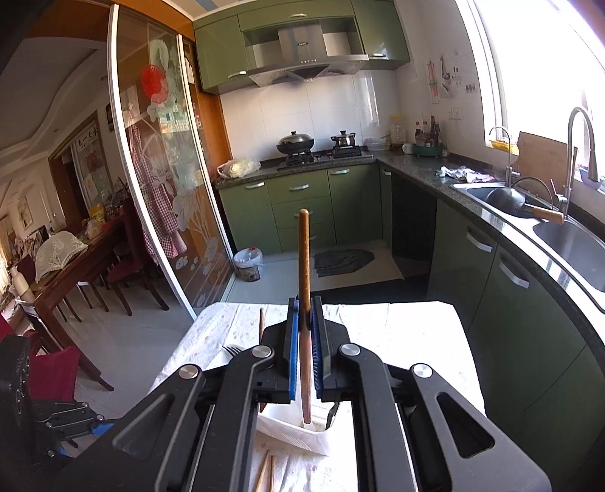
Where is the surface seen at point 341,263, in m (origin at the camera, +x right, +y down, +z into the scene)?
(0.331, 0.109, 1.873)

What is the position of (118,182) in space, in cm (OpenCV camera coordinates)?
(-207.7, -77.6, 198.4)

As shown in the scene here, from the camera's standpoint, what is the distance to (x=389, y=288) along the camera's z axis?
58.33 inches

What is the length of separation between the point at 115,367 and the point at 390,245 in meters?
2.330

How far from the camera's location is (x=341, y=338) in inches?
3.37

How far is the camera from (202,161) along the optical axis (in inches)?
60.53

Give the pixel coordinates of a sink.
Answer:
(567,242)

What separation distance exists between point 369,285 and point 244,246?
3.615ft

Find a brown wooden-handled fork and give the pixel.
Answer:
(304, 257)

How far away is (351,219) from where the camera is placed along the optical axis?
185.4 cm

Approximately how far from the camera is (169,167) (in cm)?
115.2

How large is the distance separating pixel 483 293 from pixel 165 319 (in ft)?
6.527

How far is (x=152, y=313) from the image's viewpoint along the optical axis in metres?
1.663

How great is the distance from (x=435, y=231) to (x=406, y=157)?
33.17 inches

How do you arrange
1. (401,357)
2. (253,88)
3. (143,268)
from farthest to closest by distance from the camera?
1. (253,88)
2. (143,268)
3. (401,357)

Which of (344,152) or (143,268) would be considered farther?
(344,152)

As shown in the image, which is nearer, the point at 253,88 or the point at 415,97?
the point at 415,97

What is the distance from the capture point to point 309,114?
6.297 feet

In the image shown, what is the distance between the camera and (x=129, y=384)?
102.7 centimetres
